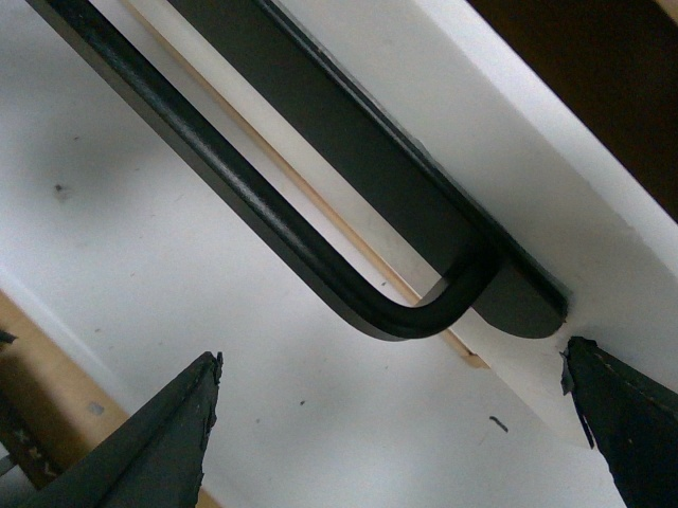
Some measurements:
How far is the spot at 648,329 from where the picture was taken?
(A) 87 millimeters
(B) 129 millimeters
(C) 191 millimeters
A
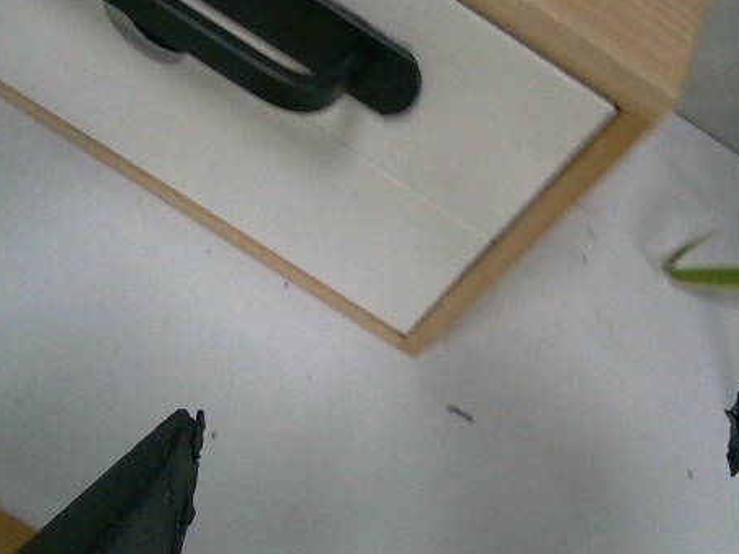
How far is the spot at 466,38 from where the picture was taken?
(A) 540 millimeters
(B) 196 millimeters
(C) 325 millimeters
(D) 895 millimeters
B
